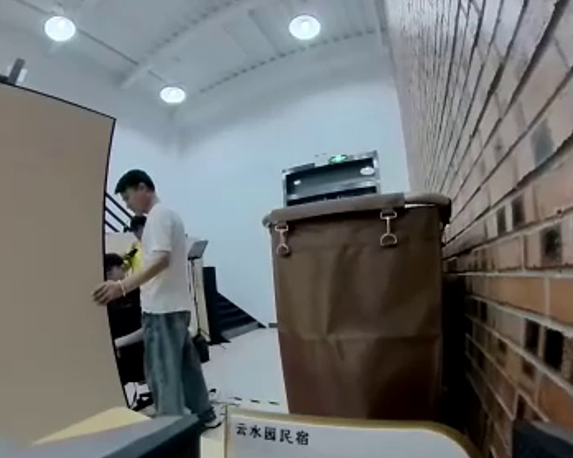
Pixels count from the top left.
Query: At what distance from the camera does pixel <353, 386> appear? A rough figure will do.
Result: 40cm
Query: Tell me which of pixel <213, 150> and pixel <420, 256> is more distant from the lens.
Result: pixel <213, 150>
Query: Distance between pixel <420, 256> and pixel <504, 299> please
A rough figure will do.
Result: 17cm
